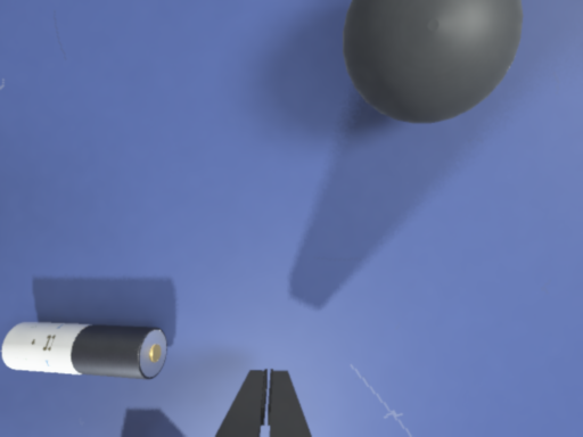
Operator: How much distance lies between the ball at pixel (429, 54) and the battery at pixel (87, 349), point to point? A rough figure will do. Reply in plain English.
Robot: Straight line: 167 mm.
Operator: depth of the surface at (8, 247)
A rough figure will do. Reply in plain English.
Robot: Roughly 190 mm from the viewpoint.
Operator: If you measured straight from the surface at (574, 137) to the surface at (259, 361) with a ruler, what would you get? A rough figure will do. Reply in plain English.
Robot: Looks like 139 mm.
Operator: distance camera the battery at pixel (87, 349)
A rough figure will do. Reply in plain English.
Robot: 170 mm.
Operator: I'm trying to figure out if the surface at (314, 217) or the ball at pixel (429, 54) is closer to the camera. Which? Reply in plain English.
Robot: The ball at pixel (429, 54) is nearer.
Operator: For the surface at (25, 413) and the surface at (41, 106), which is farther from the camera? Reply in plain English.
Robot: The surface at (25, 413) is further.
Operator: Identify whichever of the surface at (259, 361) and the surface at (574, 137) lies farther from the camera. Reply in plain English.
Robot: The surface at (259, 361), by depth.
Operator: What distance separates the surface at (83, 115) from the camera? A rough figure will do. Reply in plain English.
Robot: 161 mm from the camera.
